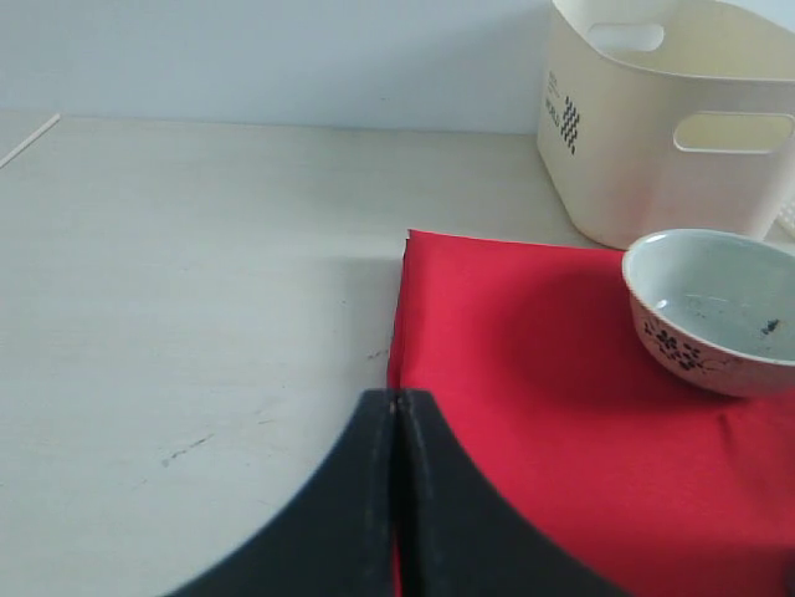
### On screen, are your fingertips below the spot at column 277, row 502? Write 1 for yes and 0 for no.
0.

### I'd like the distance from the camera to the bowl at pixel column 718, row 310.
Along the camera's viewing axis, the bowl at pixel column 718, row 310 is 374 mm out.

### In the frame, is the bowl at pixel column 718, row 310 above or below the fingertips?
The bowl at pixel column 718, row 310 appears above the fingertips in the frame.

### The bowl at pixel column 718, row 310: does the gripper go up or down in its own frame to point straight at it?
To aim directly at the bowl at pixel column 718, row 310, the end effector must shift, in its own frame, down.

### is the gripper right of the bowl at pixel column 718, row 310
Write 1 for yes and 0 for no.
0

